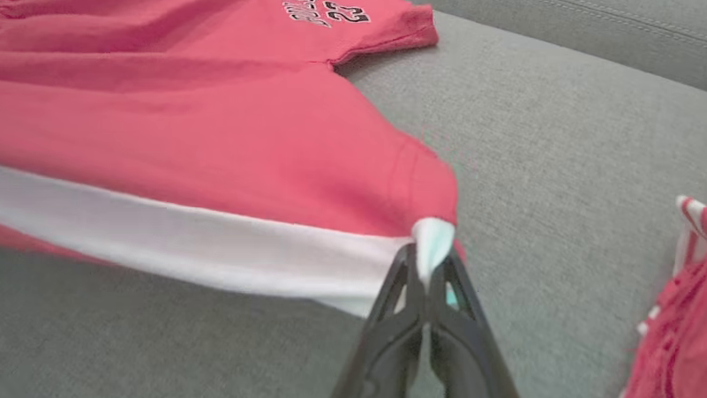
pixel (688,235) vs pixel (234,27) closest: pixel (688,235)
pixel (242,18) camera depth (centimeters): 32.3
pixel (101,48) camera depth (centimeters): 29.3
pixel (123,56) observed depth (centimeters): 25.9
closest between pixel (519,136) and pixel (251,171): pixel (251,171)
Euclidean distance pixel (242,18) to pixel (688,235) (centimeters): 30.7
